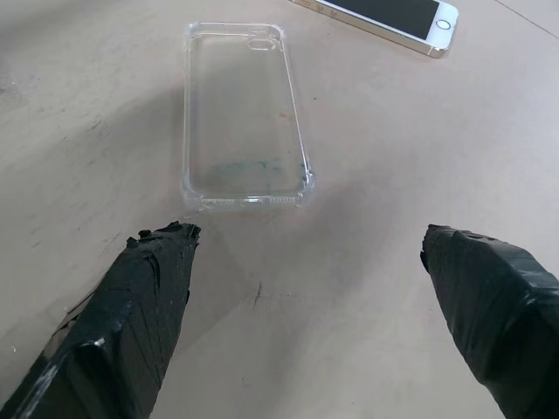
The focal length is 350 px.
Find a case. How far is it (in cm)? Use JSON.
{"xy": [245, 156], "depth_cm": 16.4}
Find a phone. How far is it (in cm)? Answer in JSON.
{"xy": [422, 25], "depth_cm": 23.0}
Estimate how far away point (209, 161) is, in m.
0.159
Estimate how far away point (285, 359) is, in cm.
12.4
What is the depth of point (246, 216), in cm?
15.0
